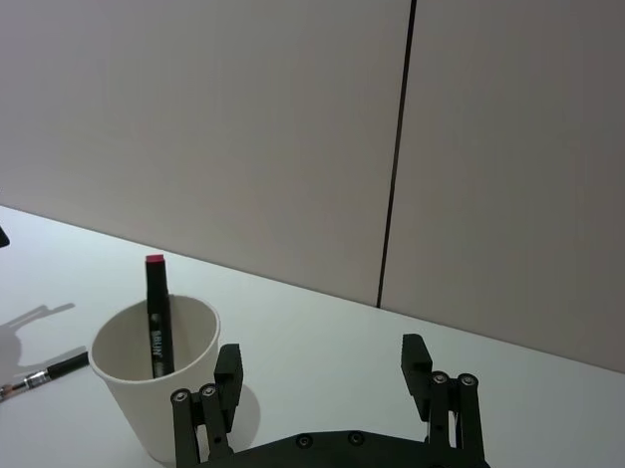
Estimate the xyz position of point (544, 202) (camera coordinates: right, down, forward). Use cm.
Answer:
(20.2, -2.7, 33.9)

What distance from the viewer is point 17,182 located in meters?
0.634

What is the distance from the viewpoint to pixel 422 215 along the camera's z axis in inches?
15.20

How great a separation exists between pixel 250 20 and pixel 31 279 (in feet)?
1.464

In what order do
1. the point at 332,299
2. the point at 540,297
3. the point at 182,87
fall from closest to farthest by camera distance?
the point at 540,297, the point at 182,87, the point at 332,299

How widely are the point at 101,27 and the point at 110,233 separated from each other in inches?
11.87

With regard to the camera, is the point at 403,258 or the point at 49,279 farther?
the point at 49,279

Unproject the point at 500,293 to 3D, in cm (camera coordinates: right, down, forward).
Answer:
(18.8, 5.9, 39.0)

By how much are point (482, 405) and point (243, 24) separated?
419 millimetres

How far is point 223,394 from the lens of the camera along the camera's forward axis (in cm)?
14.7

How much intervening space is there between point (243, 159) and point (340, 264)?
0.533 feet

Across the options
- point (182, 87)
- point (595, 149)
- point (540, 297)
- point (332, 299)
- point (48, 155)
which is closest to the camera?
point (595, 149)

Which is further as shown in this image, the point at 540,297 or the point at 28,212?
the point at 28,212

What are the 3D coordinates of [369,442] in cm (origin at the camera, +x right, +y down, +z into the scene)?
(1.7, 6.1, 11.4)

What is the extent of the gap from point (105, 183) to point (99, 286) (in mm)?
149

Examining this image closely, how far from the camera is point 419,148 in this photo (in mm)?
360

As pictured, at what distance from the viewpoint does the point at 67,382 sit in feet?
1.302

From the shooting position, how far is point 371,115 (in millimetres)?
361

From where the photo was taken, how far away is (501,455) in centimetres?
32.8

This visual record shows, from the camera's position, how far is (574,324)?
1.228 feet

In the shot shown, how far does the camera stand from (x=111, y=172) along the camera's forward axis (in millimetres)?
544

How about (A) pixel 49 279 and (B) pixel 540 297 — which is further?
(A) pixel 49 279

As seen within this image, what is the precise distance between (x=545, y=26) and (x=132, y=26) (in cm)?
38.7
